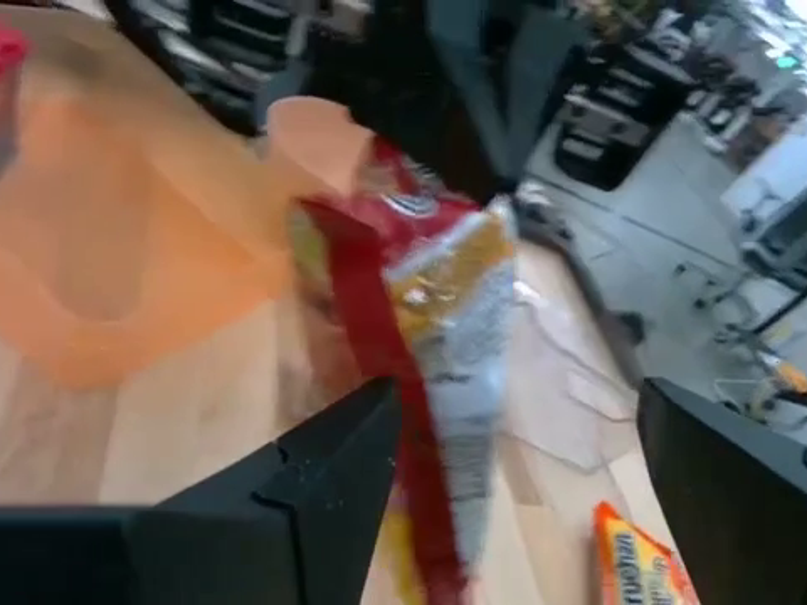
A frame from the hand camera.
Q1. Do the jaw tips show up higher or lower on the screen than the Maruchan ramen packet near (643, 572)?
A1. higher

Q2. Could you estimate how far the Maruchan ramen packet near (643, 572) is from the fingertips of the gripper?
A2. 33.6 cm

